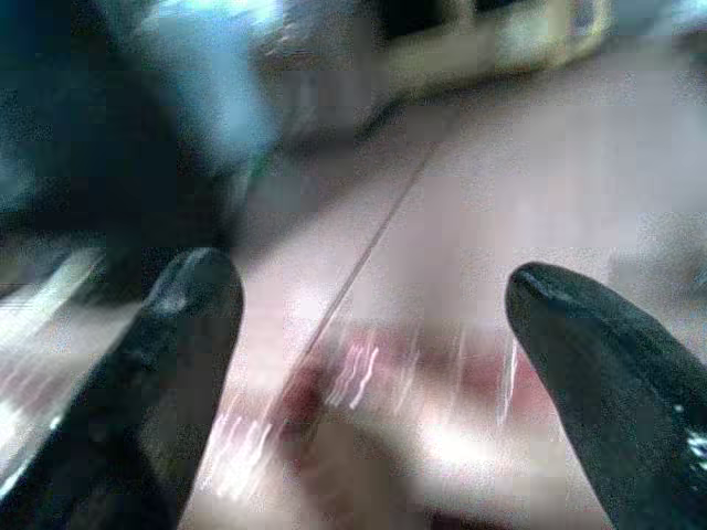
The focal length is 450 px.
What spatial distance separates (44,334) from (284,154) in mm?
270

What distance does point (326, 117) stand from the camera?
43.9cm

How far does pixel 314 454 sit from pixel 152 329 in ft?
0.48

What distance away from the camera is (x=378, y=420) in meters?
0.18

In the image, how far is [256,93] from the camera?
459 millimetres

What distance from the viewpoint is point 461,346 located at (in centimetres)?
18.4

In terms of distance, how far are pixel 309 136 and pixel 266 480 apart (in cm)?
35.7

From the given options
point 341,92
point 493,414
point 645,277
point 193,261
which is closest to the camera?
point 193,261

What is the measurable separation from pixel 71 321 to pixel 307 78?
0.948ft

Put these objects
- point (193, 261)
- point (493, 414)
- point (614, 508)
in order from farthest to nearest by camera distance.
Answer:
point (493, 414), point (193, 261), point (614, 508)

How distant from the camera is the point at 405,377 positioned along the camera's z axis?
0.18m

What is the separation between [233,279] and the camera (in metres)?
0.09

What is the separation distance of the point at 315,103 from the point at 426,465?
1.160ft

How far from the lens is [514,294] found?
0.10 meters

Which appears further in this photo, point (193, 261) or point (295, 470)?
point (295, 470)

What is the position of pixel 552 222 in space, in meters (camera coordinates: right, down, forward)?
(0.103, -0.024, 0.237)

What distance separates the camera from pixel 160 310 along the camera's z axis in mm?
71

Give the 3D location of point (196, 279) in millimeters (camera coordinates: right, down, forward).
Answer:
(-31, 2, 83)

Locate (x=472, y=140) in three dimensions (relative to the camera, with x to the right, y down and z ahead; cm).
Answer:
(9.1, -10.4, 36.2)

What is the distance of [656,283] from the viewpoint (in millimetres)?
180

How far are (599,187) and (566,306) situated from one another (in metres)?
0.21

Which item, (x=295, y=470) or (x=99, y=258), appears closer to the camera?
(x=295, y=470)

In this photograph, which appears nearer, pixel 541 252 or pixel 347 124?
pixel 541 252
